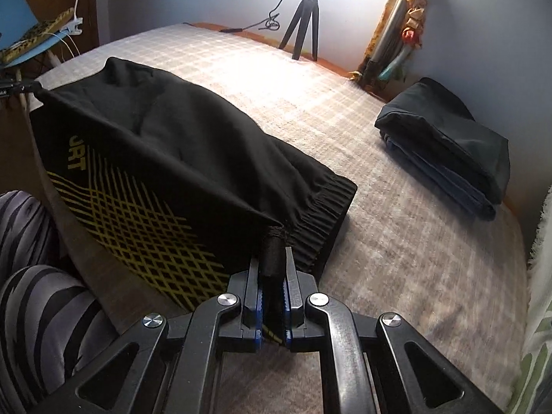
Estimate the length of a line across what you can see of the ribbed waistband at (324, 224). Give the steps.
True span: about 3.4 cm
Edge pixels: (301, 215), (339, 231)
Span in pixels = sqrt((339 - 301)^2 + (231 - 215)^2) = 41 px
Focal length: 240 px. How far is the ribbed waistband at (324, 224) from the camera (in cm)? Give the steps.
Depth = focal length * true span / span in pixels = 240 * 3.4 / 41 = 19.9 cm
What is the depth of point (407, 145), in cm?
30.8
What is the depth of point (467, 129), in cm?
31.6
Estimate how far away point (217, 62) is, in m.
0.432
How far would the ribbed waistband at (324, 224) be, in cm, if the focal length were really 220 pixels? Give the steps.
Depth = focal length * true span / span in pixels = 220 * 3.4 / 41 = 18.2 cm
